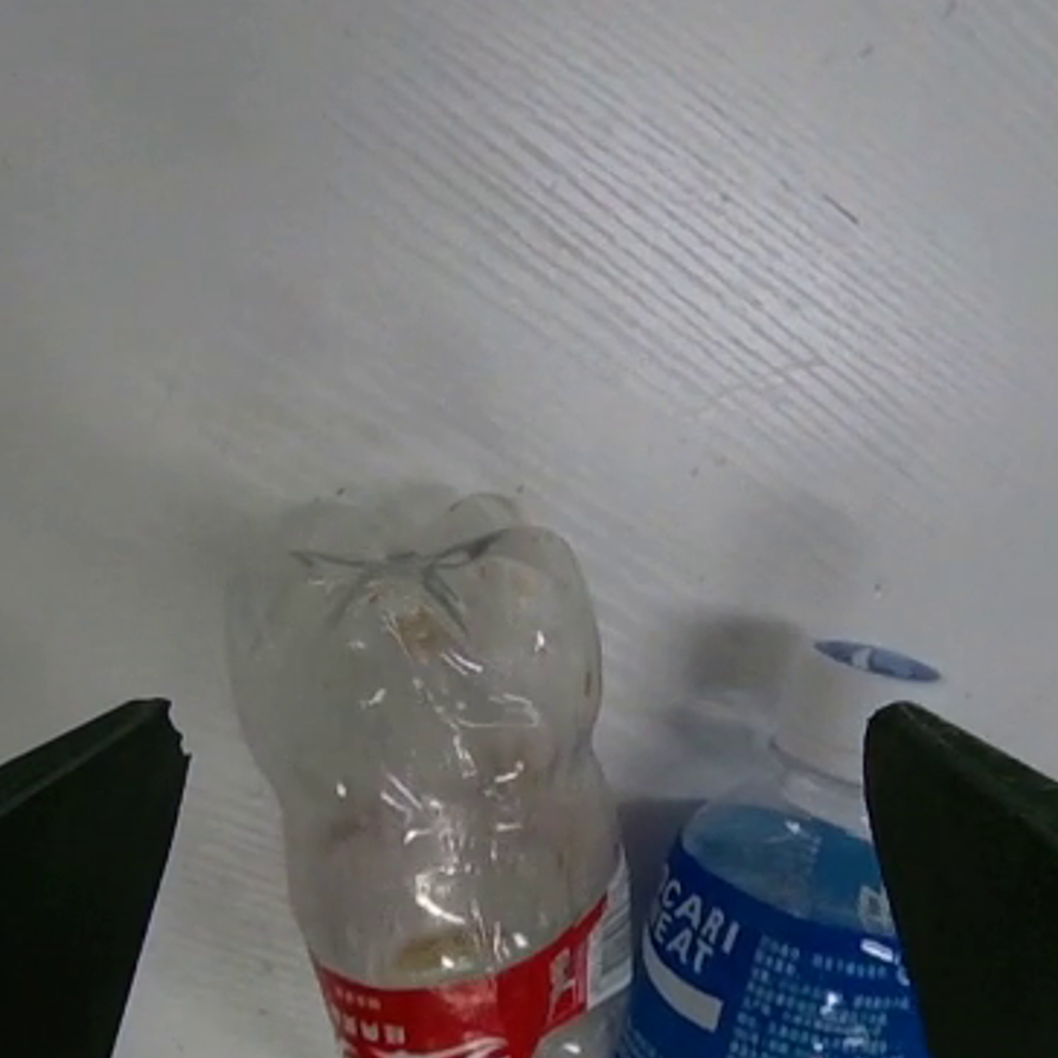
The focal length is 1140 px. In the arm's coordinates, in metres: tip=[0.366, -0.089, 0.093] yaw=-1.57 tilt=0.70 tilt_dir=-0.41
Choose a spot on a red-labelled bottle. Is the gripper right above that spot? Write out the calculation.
Red-labelled bottle: pixel (440, 876)
Where the gripper would land: (455, 649)
Error right in the image: about -0.005 m
Error up in the image: about -0.036 m
Image right, in the arm's axes = (cos(yaw), sin(yaw)) = (cos(-1.57), sin(-1.57)) = (0.001, -1.000)
Image up, in the arm's axes = (-sin(yaw), cos(yaw)) = (1.000, 0.001)
Move = error right * image right + error up * image up = -0.005 * (0.001, -1.000) + (-0.036) * (1.000, 0.001) = (-0.036, 0.005) m
Goal = tip + move = (0.366, -0.089) + (-0.036, 0.005) = (0.330, -0.084) m
Distance to move = sqrt((-0.036)^2 + 0.005^2) = 0.036 m
Lined up (within 0.02 m)? 0.036 >= 0.02, so no
